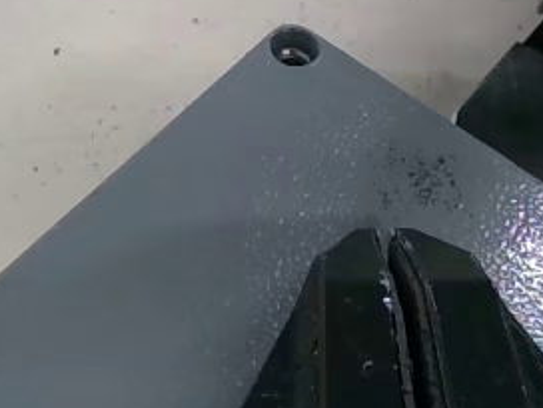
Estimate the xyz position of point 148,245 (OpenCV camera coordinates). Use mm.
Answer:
(-16, 5, 107)

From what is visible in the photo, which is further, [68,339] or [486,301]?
[68,339]

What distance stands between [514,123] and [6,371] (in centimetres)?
10.0

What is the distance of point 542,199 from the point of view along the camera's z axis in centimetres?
11.7

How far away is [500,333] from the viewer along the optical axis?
0.072 metres

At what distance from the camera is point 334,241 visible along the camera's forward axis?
0.112 m

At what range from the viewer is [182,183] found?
4.43 inches

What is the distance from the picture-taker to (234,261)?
10.8 cm

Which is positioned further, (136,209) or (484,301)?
(136,209)

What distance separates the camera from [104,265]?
0.106m

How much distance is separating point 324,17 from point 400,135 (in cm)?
10.1

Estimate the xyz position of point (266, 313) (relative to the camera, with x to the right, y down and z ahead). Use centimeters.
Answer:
(0.0, 1.5, 10.6)

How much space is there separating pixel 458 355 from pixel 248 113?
2.44 inches

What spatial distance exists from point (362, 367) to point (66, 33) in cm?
15.4

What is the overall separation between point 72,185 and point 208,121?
6.4cm

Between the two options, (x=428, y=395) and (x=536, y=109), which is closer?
(x=428, y=395)

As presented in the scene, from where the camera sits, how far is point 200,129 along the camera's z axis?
4.70 inches

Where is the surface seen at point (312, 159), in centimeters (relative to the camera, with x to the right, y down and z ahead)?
(0.6, -0.7, 11.7)

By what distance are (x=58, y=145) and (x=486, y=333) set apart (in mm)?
130

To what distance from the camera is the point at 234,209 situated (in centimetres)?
11.1

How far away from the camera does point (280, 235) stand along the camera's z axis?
0.111 m

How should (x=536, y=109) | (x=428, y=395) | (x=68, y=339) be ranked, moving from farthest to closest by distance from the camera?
(x=536, y=109) > (x=68, y=339) > (x=428, y=395)

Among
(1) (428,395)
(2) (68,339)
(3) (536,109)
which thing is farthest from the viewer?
(3) (536,109)
